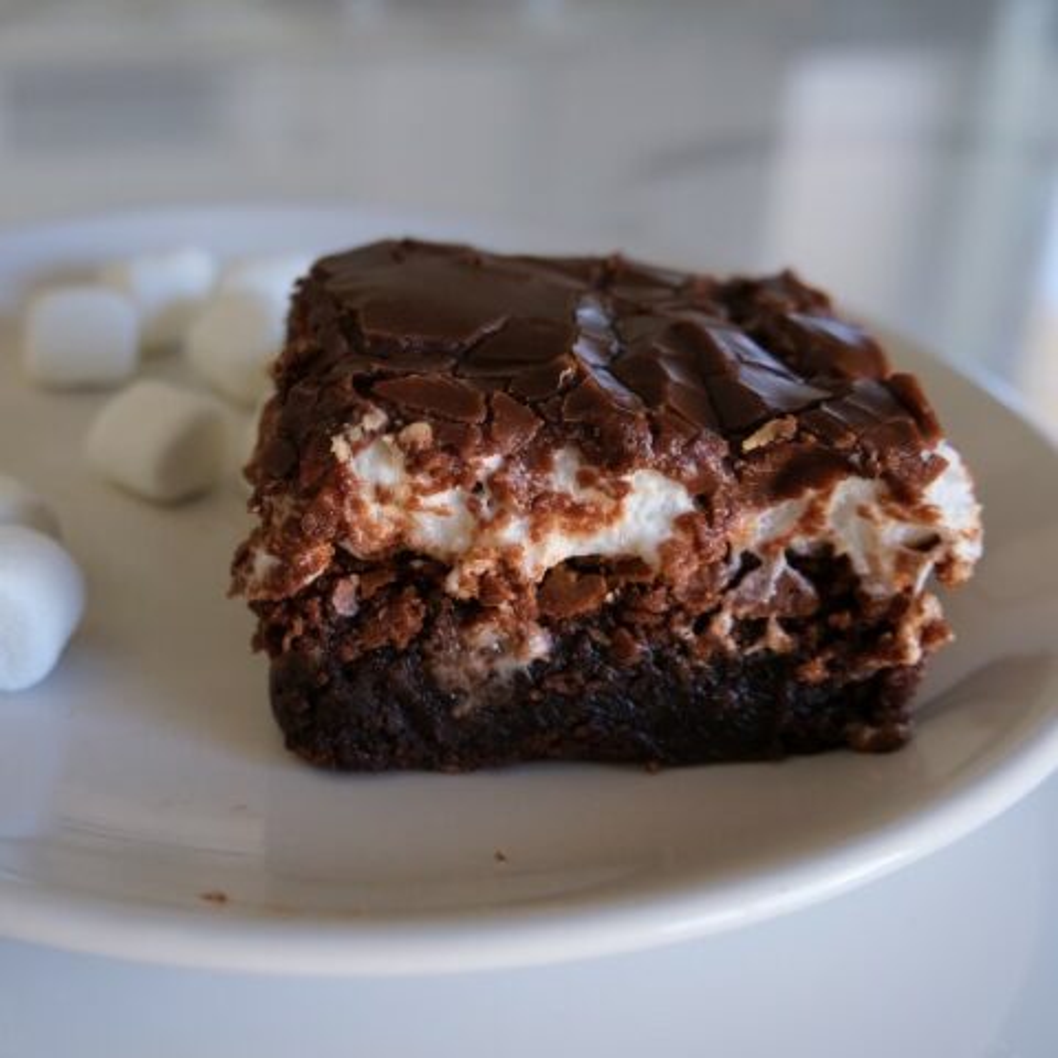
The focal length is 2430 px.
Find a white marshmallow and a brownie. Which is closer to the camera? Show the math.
White marshmallow: pixel (159, 441), depth: about 24.5 cm
Brownie: pixel (591, 519), depth: about 20.3 cm
Comparison: 20.3 < 24.5
Answer: brownie
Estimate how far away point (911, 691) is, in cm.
21.2
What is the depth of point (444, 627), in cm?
20.7
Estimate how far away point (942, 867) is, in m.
0.206
